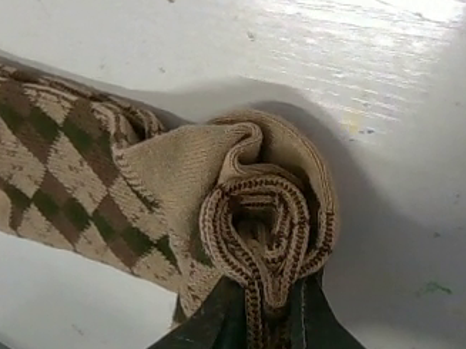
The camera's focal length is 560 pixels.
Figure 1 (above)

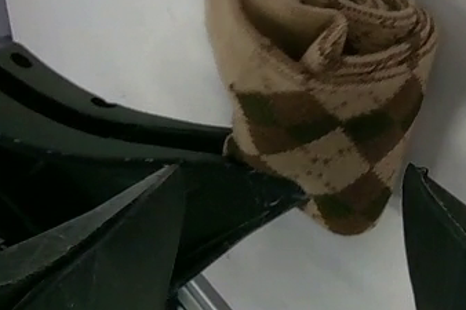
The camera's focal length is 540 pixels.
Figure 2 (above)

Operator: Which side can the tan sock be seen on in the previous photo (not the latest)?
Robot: Left
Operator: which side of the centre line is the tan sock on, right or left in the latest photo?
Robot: Right
